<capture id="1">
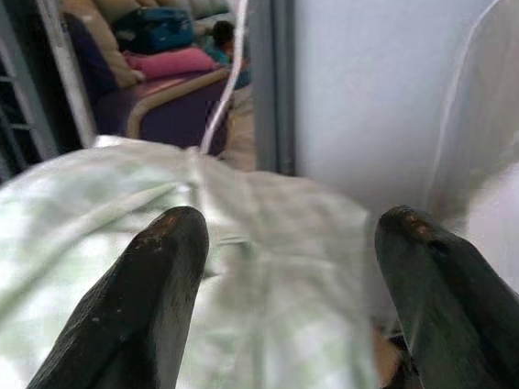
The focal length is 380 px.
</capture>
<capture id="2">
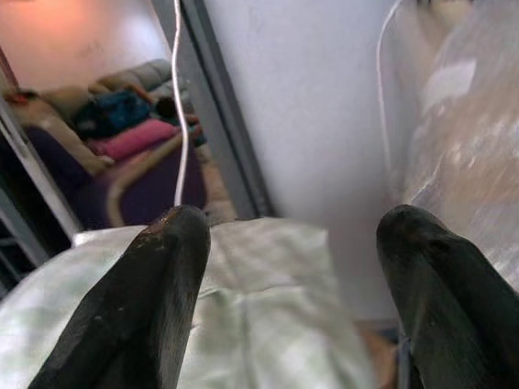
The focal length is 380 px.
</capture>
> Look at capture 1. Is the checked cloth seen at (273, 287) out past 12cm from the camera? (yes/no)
Yes
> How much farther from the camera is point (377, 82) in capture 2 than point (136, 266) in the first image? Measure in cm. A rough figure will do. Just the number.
67
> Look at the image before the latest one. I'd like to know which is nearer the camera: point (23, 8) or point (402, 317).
point (402, 317)
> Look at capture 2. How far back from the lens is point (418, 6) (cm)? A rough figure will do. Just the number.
49
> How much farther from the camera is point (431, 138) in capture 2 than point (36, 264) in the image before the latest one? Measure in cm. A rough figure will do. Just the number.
8
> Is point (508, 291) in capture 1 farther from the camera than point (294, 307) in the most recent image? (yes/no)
No
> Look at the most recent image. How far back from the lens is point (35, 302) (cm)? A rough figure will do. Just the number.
25
